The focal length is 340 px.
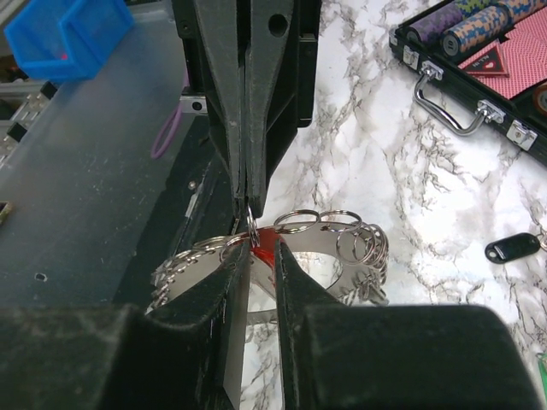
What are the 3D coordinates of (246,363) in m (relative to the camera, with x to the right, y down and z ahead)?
(-0.029, 0.157, 0.334)

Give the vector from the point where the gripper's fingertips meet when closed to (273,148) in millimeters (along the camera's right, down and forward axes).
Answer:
(5, -51, 28)

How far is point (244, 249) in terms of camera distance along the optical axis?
0.446ft

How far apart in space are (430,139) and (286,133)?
0.292 metres

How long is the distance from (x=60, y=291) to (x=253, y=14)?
44.9 centimetres

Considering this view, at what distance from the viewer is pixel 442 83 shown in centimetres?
42.6

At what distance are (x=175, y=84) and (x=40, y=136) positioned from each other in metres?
0.290

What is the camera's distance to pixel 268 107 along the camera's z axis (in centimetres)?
14.2

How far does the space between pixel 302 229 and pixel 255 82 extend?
69 mm

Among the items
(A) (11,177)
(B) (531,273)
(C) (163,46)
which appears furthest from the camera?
(C) (163,46)

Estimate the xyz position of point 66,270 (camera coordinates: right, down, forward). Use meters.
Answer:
(-0.286, 0.087, 0.454)

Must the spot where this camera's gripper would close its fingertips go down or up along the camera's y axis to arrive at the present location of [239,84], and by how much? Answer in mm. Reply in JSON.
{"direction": "up", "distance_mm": 71}

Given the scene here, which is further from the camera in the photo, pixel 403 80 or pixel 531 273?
pixel 403 80

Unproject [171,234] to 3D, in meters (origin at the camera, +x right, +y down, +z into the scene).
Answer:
(-0.136, 0.036, 0.437)

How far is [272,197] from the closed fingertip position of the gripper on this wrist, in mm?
281

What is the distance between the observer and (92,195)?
1.693ft

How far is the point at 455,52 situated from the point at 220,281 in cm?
48.1

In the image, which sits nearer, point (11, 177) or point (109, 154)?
point (109, 154)

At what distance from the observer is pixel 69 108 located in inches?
26.19

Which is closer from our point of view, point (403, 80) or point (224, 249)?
point (224, 249)

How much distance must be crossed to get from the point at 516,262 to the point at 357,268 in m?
0.238

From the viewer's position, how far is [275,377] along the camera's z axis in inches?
12.61

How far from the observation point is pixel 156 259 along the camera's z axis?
0.423 meters

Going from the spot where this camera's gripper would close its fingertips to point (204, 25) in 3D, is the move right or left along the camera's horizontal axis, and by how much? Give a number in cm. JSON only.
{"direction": "left", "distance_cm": 2.4}

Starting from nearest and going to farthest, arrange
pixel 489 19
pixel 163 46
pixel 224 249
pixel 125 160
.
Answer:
pixel 224 249, pixel 489 19, pixel 125 160, pixel 163 46

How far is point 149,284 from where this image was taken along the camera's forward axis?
40.8 cm

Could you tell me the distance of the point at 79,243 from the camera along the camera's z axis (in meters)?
0.472
